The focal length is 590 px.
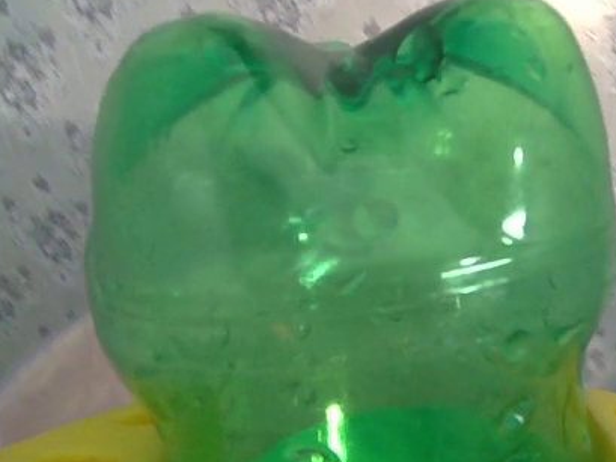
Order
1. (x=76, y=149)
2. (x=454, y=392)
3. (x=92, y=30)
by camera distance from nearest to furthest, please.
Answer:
(x=454, y=392)
(x=92, y=30)
(x=76, y=149)

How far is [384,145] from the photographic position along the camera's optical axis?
0.236 ft

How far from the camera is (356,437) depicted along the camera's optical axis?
2.66 inches

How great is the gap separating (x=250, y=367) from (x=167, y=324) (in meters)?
0.011

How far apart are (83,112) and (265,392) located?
0.393m

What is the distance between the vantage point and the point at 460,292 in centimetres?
6.8

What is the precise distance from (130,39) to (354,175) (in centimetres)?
35.9

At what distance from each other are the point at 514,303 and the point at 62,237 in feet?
1.519

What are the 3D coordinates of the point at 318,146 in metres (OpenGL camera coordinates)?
(0.001, 0.010, -0.071)

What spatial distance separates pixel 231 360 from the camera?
0.228ft

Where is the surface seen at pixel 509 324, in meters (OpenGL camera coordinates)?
(0.024, -0.011, -0.069)

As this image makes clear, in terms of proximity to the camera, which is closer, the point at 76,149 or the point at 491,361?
the point at 491,361

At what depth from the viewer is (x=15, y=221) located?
1.559ft

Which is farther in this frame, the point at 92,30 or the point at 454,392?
the point at 92,30

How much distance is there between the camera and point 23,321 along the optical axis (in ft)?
1.751

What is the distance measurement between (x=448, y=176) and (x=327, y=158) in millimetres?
15

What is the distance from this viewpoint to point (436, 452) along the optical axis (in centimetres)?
6.7

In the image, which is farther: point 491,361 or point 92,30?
point 92,30

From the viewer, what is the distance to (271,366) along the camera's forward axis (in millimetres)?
69

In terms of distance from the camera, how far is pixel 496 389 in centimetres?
6.9

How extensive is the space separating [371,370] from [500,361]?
0.052ft

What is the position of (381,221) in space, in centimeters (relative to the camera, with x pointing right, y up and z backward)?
(0.9, 0.1, -6.9)

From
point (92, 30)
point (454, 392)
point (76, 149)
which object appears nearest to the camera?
point (454, 392)
